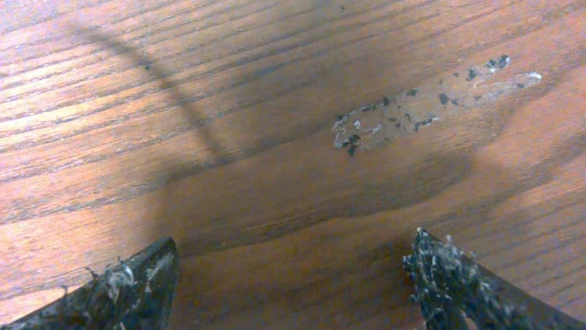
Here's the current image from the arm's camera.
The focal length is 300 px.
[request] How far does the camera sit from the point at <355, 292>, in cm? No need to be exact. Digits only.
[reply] 9
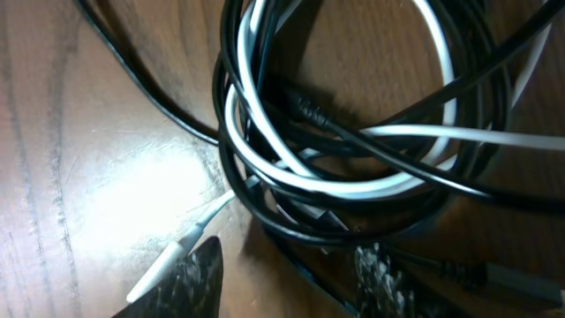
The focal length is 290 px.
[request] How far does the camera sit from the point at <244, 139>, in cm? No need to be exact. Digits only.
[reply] 10
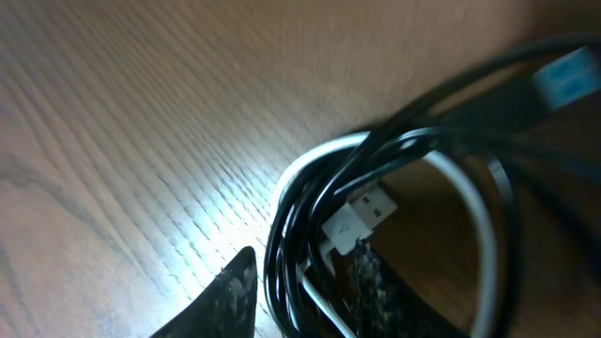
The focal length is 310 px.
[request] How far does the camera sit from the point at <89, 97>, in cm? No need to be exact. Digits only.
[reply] 14
